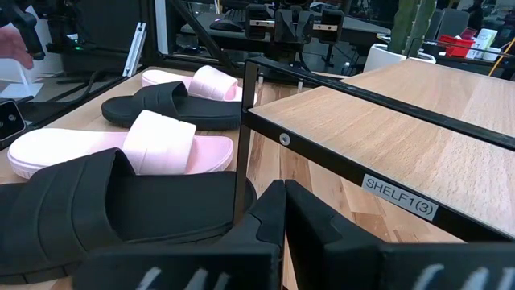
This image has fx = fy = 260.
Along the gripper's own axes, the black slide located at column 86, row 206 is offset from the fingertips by 15.0 cm to the left, 6.0 cm down and 7.8 cm forward.
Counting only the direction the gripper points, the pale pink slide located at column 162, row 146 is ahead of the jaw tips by 17.6 cm.
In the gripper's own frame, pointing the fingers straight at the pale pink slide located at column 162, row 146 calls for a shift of 12.3 cm to the left and 4.6 cm down.
